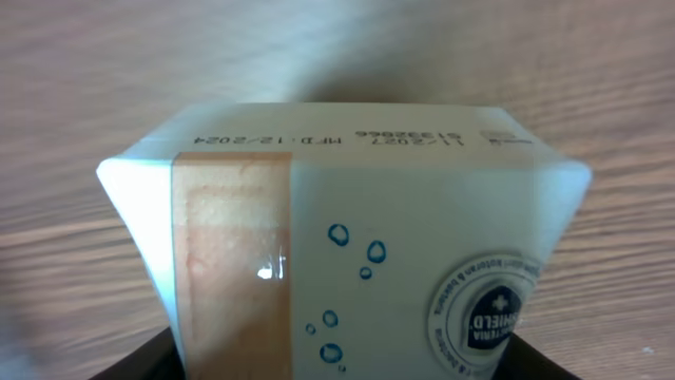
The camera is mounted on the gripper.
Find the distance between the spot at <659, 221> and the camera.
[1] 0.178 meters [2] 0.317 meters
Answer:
[1] 0.178 meters
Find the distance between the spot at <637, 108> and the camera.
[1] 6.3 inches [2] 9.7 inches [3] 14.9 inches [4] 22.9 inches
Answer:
[1] 6.3 inches
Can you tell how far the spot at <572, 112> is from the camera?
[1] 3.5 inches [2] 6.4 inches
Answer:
[2] 6.4 inches
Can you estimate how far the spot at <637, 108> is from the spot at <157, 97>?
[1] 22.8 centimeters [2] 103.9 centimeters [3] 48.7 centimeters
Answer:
[1] 22.8 centimeters
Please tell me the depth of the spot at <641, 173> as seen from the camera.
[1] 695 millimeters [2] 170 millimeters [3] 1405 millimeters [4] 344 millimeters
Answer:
[2] 170 millimeters
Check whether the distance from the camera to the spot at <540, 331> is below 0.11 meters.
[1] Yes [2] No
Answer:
[2] No
